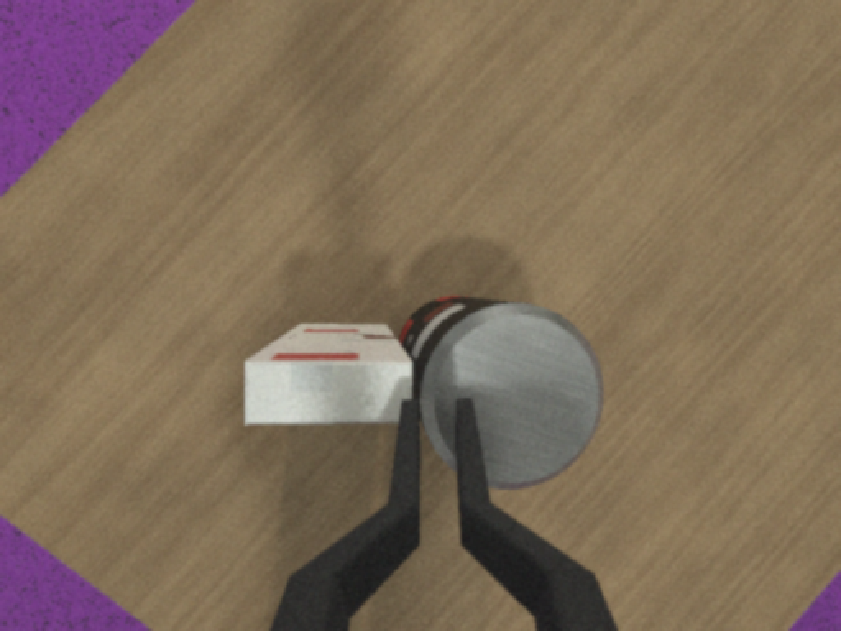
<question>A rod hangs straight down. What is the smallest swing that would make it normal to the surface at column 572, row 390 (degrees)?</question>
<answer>~0 degrees</answer>
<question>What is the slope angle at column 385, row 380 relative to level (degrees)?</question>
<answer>~0 degrees</answer>
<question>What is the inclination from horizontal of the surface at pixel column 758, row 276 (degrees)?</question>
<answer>~0 degrees</answer>
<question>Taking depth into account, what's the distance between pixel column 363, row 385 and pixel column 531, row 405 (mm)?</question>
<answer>~62 mm</answer>
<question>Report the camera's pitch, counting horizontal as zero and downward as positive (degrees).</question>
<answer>~82 degrees</answer>
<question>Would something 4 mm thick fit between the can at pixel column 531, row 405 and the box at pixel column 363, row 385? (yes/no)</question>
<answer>Yes</answer>
